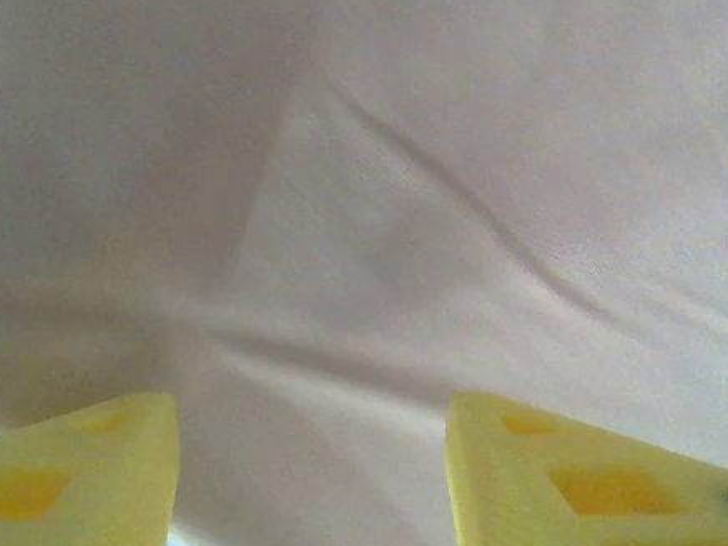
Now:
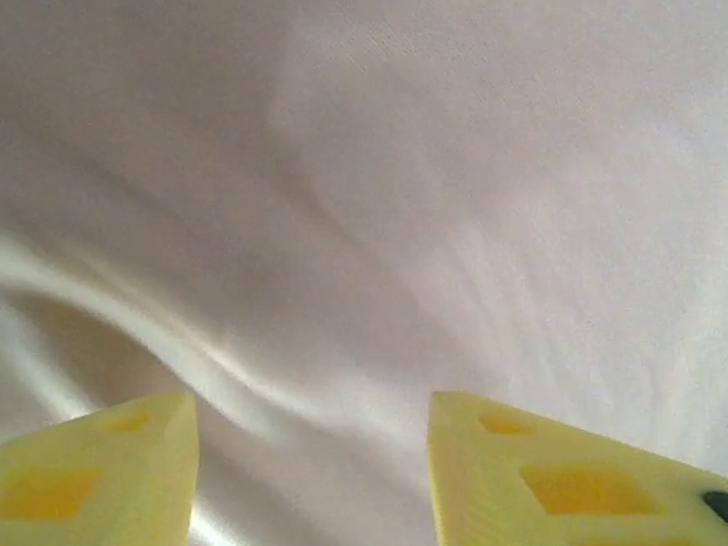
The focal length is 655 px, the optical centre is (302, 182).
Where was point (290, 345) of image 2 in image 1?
[581, 288]
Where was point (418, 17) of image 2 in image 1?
out of view
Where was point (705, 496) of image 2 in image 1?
on the gripper
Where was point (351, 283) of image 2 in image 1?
[642, 237]
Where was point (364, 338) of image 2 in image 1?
[642, 296]
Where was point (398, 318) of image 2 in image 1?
[673, 281]
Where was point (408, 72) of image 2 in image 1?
[723, 39]
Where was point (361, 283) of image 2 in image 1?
[650, 239]
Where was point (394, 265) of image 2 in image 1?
[680, 226]
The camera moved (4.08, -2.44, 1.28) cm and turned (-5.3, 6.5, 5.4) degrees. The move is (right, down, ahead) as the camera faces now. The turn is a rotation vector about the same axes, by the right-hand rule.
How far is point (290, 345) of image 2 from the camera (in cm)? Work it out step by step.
In image 1: (581, 288)
Lens distortion: small
Corrected for the turn = (581, 288) rotated by (5.3, -6.5, -5.4) degrees = (500, 202)
Parallax in x = 500 - 290 = 210 px
Pixels from centre = 500 - 302 = 198 px
Depth = (focal length * move right - pixels from centre * move ahead) / parallax = (655 * 4.08 - 198 * 1.28) / 210 = (2672.4 - 253.44) / 210 = 2418.96 / 210 = 11.5 cm
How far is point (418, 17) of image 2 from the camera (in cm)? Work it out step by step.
In image 1: out of view, so can't triangulate
Depth by eye: about 10.3 cm
